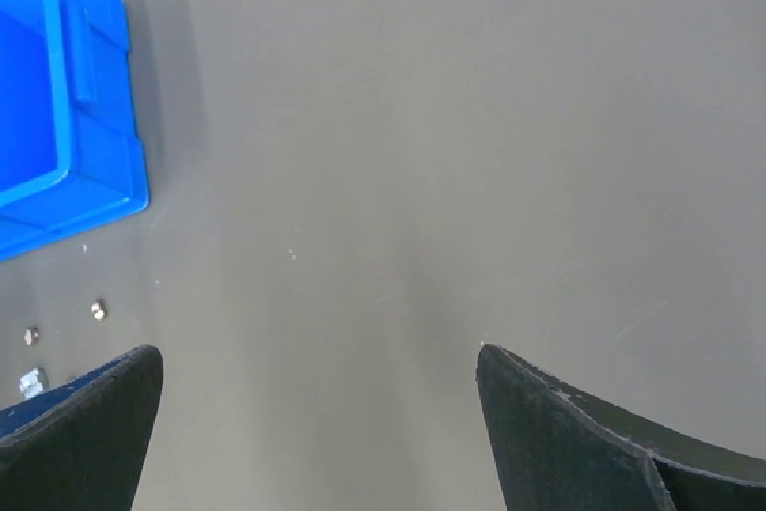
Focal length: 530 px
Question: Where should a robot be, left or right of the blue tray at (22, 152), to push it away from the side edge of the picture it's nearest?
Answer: Left

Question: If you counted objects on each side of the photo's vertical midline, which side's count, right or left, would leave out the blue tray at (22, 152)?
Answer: Right

